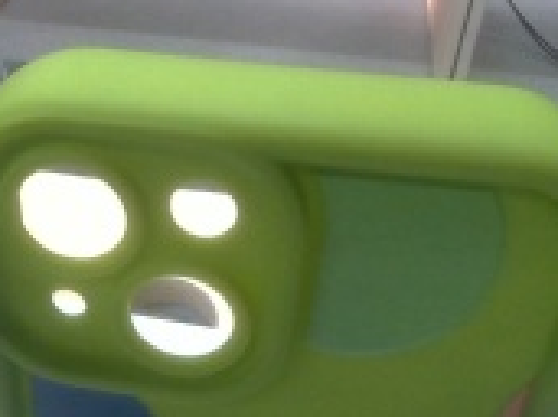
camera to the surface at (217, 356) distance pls 0.087m.
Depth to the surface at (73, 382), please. 0.089m.
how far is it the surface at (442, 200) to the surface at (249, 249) 0.022m.
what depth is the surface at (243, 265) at 0.082m.
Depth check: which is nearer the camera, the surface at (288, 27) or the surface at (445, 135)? The surface at (445, 135).
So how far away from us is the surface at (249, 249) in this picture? 0.081m.
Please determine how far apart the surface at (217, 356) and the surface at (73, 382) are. 0.019m.
